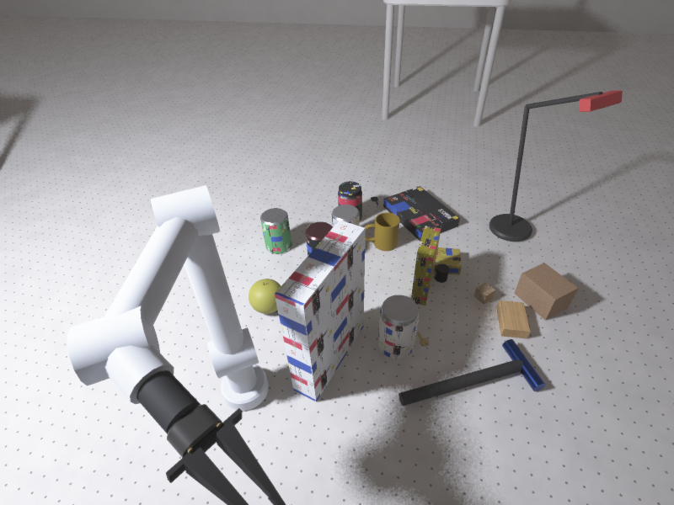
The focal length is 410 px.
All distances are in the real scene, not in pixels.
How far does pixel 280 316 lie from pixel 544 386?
547 mm

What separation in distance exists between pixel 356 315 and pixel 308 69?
1.809 meters

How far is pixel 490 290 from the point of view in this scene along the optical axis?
3.208 ft

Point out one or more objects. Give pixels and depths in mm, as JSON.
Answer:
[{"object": "block", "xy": [512, 319], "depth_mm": 917}, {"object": "cylinder", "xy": [441, 273], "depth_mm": 1023}, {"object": "jar", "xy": [398, 326], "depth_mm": 809}]

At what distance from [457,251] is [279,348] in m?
0.527

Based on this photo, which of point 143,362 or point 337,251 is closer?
point 143,362

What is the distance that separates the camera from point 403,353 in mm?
865

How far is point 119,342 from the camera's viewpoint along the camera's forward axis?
444mm

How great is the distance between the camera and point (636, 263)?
107.3cm

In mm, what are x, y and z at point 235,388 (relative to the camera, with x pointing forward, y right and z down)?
(787, -194, 260)

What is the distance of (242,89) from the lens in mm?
2072

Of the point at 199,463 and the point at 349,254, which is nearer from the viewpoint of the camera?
the point at 199,463

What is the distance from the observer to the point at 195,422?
41.2 cm

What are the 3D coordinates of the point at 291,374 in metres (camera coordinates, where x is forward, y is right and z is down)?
(0.792, -0.087, 0.234)

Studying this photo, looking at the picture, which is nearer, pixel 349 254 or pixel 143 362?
pixel 143 362

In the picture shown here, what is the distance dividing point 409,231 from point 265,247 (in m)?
0.418

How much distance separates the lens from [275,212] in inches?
43.52

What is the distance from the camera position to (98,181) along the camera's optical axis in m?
1.462
